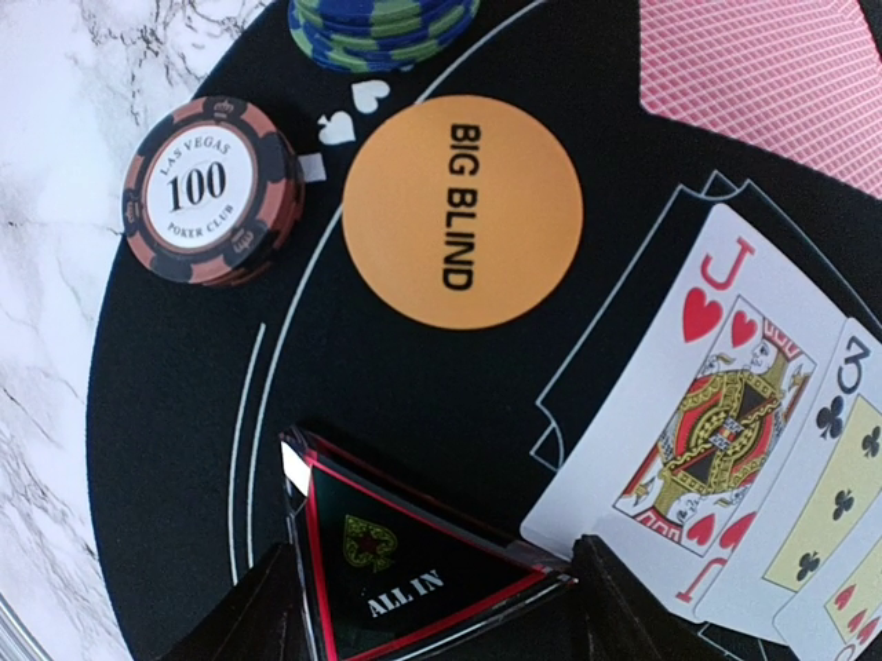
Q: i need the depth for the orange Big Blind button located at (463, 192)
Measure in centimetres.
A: 9.2 centimetres
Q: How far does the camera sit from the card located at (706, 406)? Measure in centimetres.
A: 9.4 centimetres
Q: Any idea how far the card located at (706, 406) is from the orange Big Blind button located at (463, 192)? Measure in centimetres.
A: 7.1 centimetres
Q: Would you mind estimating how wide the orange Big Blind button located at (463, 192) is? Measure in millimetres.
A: 48 millimetres
